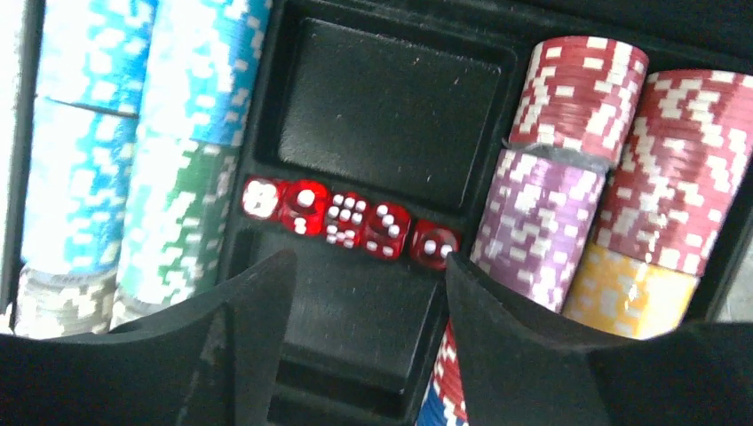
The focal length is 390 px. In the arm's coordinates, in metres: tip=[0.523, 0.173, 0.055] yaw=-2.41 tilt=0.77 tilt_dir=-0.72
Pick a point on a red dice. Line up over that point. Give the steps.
Red dice: pixel (351, 219)
Spot straight below the gripper: (374, 251)
Error right in the picture ≈ -0.010 m
Error up in the picture ≈ 0.013 m
Picture right, in the arm's axes = (cos(yaw), sin(yaw)) = (cos(-2.41), sin(-2.41)) = (-0.744, -0.668)
Picture up, in the arm's axes = (-sin(yaw), cos(yaw)) = (0.668, -0.744)
Move = error right * picture right + error up * picture up = -0.010 * (-0.744, -0.668) + 0.013 * (0.668, -0.744) = (0.016, -0.003) m
Goal = tip + move = (0.523, 0.173) + (0.016, -0.003) = (0.539, 0.170) m
Distance to move = sqrt(0.016^2 + (-0.003)^2) = 0.016 m
Already lined up (within 0.02 m)? 0.016 < 0.02, so yes
